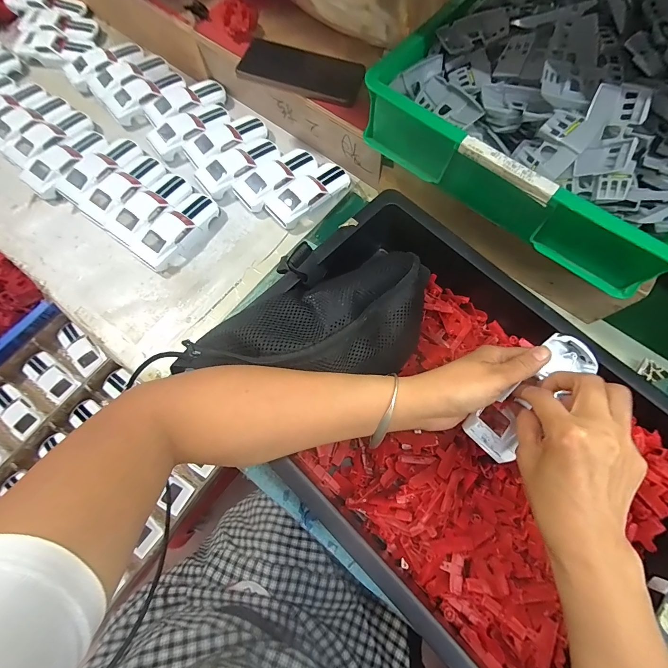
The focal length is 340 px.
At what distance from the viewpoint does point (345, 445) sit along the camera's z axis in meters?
0.38

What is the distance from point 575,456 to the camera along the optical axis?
23.2 cm

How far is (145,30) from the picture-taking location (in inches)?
22.94

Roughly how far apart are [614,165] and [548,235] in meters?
0.07

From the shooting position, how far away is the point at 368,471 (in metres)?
0.38

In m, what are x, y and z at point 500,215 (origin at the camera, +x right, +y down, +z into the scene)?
(0.190, -0.135, 0.386)

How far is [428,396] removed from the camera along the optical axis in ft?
0.90

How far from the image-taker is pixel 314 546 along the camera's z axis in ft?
1.40

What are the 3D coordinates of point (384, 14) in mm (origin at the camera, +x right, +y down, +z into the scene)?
(66, -416, 440)

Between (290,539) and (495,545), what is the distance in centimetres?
24.3

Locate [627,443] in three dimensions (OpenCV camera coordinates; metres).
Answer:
(0.206, 0.077, 0.237)

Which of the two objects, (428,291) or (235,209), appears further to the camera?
(235,209)

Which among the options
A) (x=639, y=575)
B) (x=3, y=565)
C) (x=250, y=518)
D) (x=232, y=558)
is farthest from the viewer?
(x=250, y=518)

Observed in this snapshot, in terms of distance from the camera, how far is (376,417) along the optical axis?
10.97 inches

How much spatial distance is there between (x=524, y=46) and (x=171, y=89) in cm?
49.3

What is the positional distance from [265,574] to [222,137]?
1.964 feet

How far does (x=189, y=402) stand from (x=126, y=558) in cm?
10.1

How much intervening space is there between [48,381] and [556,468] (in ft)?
2.60

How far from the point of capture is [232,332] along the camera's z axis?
0.33 m

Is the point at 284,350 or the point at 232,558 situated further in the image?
the point at 232,558

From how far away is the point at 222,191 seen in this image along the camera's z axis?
49.1 centimetres

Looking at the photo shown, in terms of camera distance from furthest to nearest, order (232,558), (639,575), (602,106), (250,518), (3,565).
1. (250,518)
2. (232,558)
3. (602,106)
4. (639,575)
5. (3,565)

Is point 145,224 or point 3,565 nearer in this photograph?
point 3,565
